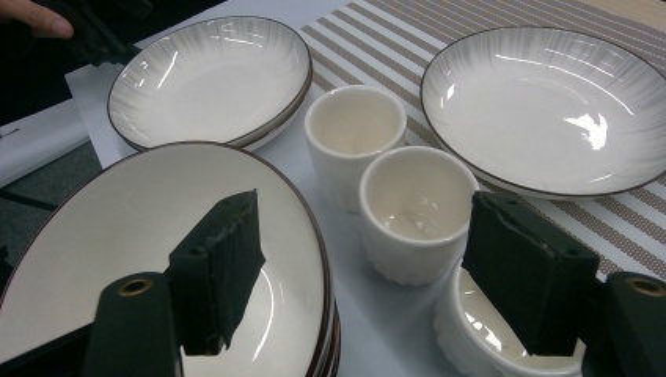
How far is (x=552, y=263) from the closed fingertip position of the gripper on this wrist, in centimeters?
5.8

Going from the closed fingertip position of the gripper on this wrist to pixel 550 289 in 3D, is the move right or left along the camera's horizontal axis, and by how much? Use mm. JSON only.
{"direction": "right", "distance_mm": 35}

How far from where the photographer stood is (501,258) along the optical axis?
8.2 cm

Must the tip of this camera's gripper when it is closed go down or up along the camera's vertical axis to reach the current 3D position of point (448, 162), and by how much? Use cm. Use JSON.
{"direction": "up", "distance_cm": 2.4}

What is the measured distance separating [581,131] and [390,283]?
7.93 inches

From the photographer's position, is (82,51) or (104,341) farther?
(82,51)

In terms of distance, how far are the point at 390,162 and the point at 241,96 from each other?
0.194 meters

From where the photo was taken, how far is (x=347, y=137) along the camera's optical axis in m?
0.249

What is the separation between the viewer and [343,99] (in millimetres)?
232

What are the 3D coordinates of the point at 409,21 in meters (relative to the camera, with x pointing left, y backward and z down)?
(-0.088, -0.384, -0.191)

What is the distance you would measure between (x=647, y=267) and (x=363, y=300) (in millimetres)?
179

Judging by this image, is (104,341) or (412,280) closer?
(104,341)

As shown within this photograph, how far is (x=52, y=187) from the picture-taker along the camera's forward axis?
1.042 metres

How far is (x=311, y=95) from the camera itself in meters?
0.333

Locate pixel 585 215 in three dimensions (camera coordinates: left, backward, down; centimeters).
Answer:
(-17.6, -23.5, 1.8)

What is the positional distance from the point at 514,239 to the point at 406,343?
14.9 cm

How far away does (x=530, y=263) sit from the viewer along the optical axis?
73 millimetres

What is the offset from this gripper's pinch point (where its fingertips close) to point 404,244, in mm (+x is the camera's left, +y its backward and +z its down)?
(-27, -55, 18)

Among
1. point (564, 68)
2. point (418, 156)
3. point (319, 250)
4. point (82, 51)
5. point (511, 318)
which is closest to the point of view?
point (511, 318)

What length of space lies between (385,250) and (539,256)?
11.8 cm

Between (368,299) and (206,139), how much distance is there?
0.196 m

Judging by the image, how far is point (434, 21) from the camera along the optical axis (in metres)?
0.379

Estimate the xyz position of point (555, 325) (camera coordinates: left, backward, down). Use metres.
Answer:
(-0.046, -0.070, 0.028)

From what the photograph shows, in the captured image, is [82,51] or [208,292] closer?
[208,292]

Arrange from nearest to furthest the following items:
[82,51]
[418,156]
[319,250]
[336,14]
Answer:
1. [319,250]
2. [418,156]
3. [82,51]
4. [336,14]

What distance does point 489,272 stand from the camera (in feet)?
0.290

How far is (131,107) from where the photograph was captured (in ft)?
1.018
